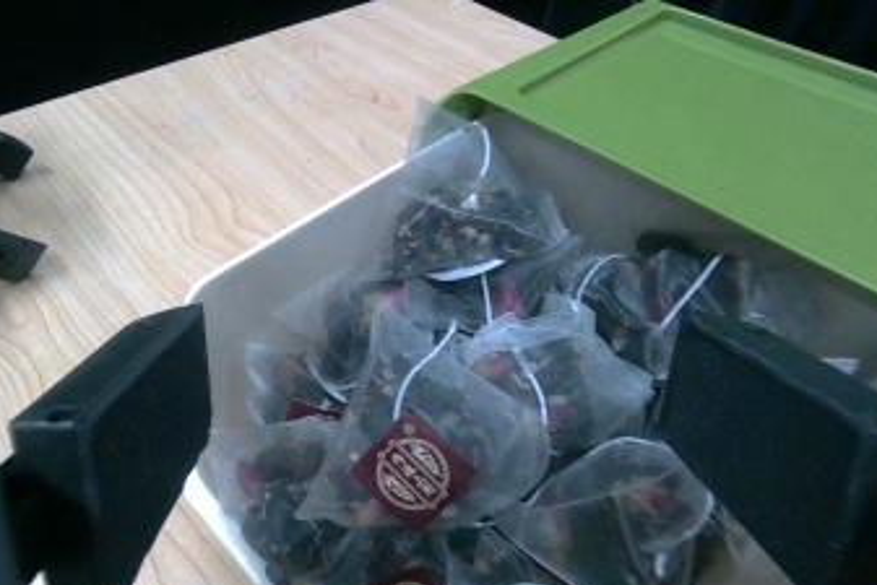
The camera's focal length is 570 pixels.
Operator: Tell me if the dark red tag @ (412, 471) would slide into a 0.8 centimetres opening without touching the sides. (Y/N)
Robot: N
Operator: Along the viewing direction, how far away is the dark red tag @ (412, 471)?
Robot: Looks like 12 centimetres.
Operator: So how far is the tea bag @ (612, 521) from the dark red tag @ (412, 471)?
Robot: Best guess: 5 centimetres.
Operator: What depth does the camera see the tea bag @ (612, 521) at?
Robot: 13 centimetres from the camera.
